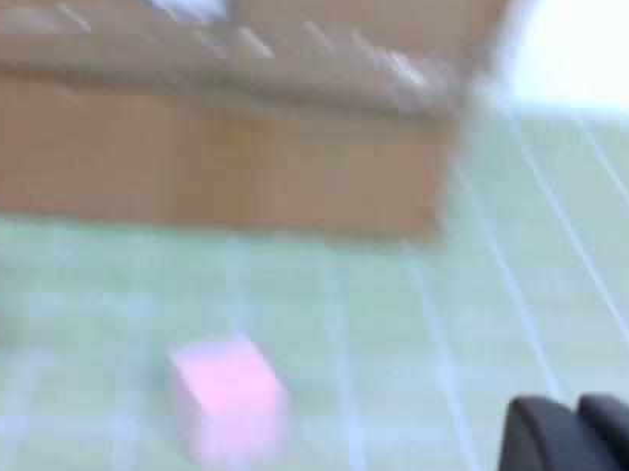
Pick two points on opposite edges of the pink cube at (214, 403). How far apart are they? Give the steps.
True size ≈ 4.6 cm
Edge pixels: (176, 415), (280, 383)
Apparent size = √((280 - 176)² + (415 - 383)²) = 109 px
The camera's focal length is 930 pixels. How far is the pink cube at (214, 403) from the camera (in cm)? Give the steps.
Depth = focal length × true size / apparent size = 930 × 4.6 / 109 = 39.2 cm
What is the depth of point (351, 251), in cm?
52.5
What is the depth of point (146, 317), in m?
0.461
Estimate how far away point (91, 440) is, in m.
0.390
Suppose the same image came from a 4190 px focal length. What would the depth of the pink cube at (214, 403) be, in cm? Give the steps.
Depth = focal length × true size / apparent size = 4190 × 4.6 / 109 = 176.8 cm
